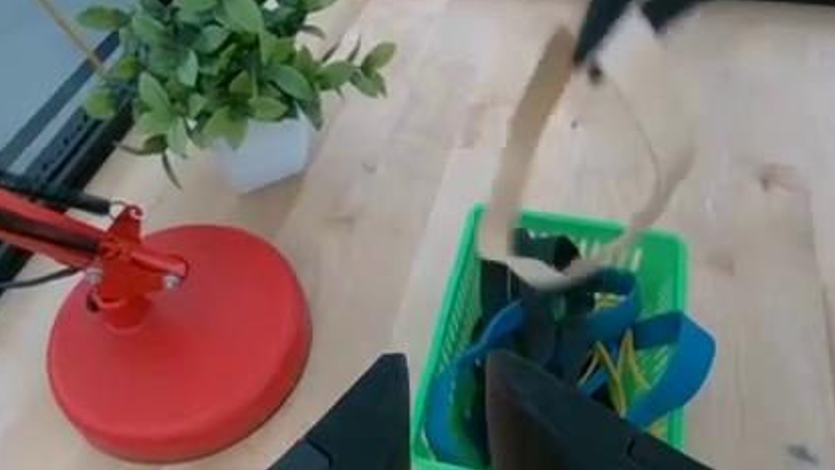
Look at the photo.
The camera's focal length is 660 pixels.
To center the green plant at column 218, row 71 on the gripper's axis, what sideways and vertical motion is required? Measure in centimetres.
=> 10.2 centimetres to the left, then 3.0 centimetres up.
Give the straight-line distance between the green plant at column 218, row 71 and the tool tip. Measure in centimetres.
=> 29.8 centimetres.
